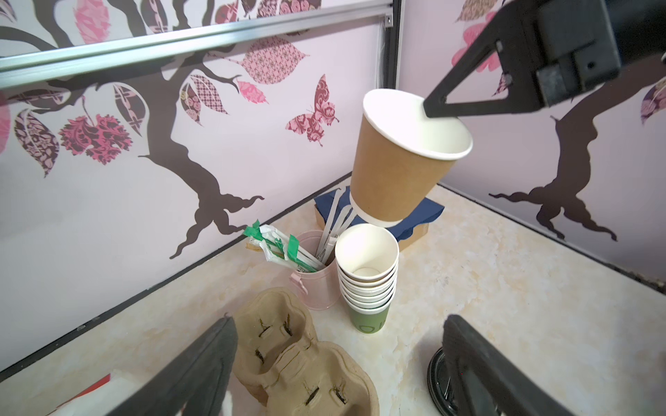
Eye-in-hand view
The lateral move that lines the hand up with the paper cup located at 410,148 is 5 centimeters to the right.
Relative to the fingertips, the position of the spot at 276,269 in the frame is higher.
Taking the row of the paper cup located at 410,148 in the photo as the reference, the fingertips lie below it.
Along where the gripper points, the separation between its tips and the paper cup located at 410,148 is 9 centimeters.
